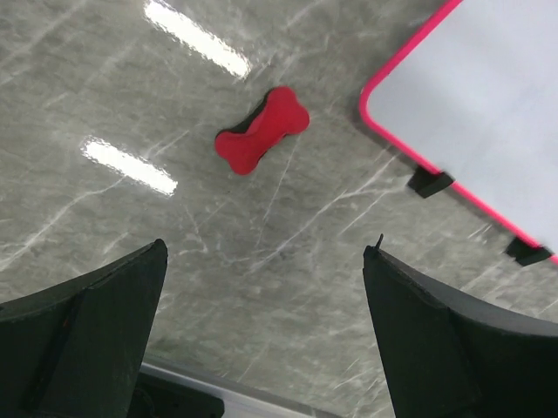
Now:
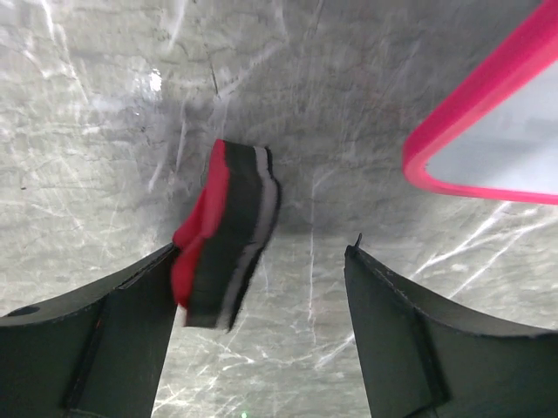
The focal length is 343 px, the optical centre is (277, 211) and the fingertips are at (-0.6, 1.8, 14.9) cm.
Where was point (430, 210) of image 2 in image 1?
[350, 159]
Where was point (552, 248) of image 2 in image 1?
[395, 210]
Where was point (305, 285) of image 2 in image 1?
[275, 186]
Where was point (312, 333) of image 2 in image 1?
[260, 233]
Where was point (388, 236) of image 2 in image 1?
[328, 167]
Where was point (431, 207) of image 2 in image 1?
[351, 157]
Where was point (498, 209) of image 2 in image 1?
[378, 172]
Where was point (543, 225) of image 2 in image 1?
[393, 192]
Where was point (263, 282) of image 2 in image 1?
[254, 173]
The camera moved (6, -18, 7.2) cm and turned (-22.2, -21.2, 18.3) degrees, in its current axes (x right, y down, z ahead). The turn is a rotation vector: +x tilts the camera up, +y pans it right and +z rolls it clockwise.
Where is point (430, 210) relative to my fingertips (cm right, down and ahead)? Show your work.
Same point in image 1: (350, 159)
Lens distortion: small
Corrected for the turn = (350, 159) rotated by (22.2, 21.2, -18.3) degrees = (474, -73)
Parallax in y = -73 − 210 = -283 px
Pixels from centre = -73 − 211 = -284 px
Depth = (focal length × move down − pixels from centre × move ahead) / parallax = (343 × (-18) − (-284) × 7.2) / (-283) = (-6174 − (-2044.8)) / (-283) = -4129.2 / (-283) = 14.6 cm
Right of the camera = (x − centre x) × depth / focal length = (430 − 277) × 14.6 / 343 = 6.5 cm
Down from the camera = (y − centre y) × depth / focal length = (210 − 211) × 14.6 / 343 = 0.0 cm
From the fingertips = (right, down, depth) − fingertips = (6.5, 0.0, 14.6) − (-0.6, 1.8, 14.9) = (7.1, -1.8, -0.3) cm
Between the fingers? no
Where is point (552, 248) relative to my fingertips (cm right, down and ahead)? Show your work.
Same point in image 1: (395, 210)
Lens distortion: small
Corrected for the turn = (395, 210) rotated by (22.2, 21.2, -18.3) degrees = (558, -28)
Parallax in y = -28 − 248 = -276 px
Pixels from centre = -28 − 211 = -239 px
Depth = (focal length × move down − pixels from centre × move ahead) / parallax = (343 × (-18) − (-239) × 7.2) / (-276) = (-6174 − (-1720.8)) / (-276) = -4453.2 / (-276) = 16.1 cm
Right of the camera ≈ 13.1 cm
Down from the camera ≈ 1.8 cm
From the fingertips = (right, down, depth) − fingertips = (13.1, 1.8, 16.1) − (-0.6, 1.8, 14.9) = (13.7, 0.0, 1.2) cm
Between the fingers? no
